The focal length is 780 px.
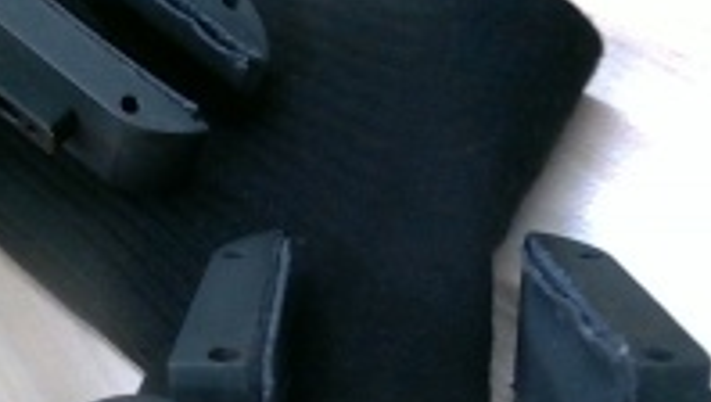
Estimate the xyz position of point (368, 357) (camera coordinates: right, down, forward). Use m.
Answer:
(0.002, 0.019, 0.095)

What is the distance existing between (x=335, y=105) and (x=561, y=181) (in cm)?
3.8

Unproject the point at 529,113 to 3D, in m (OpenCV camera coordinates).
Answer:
(0.024, -0.012, 0.107)

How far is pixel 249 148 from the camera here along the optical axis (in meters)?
0.132

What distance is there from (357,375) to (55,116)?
0.063 m

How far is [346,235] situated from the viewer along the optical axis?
11.0 centimetres

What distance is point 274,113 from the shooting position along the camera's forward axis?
0.135 metres

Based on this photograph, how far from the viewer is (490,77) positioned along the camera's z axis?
4.42 inches

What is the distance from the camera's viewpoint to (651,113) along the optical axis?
0.408ft

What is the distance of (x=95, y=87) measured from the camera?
115 millimetres

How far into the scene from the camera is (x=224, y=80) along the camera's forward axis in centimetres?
13.3

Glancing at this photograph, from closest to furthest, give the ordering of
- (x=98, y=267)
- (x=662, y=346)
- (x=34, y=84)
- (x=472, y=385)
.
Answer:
(x=662, y=346)
(x=472, y=385)
(x=34, y=84)
(x=98, y=267)

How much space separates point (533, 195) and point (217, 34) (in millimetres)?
57

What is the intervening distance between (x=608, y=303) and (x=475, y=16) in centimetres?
5.6

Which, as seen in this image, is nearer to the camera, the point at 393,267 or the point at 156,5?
the point at 393,267

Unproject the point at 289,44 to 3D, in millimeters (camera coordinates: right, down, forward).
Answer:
(-12, -28, 144)

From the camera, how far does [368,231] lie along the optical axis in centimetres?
10.8

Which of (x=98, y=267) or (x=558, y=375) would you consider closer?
(x=558, y=375)

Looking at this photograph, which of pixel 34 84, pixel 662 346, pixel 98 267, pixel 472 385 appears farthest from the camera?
pixel 98 267

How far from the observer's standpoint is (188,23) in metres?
0.128

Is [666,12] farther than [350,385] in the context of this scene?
Yes

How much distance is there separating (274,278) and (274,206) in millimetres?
37

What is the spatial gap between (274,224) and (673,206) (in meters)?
0.059
